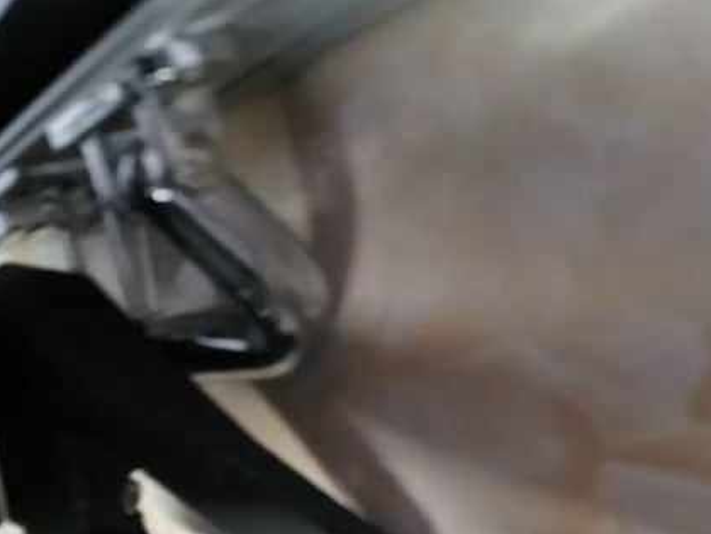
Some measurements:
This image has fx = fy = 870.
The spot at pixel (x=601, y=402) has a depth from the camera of 9cm.
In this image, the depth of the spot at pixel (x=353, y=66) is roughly 11cm.
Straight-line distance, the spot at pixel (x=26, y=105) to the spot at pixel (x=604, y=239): 8cm.
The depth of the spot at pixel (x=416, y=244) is 11cm.
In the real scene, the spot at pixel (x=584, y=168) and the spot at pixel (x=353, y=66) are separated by 4cm, point to point.
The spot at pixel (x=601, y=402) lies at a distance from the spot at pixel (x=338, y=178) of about 5cm.
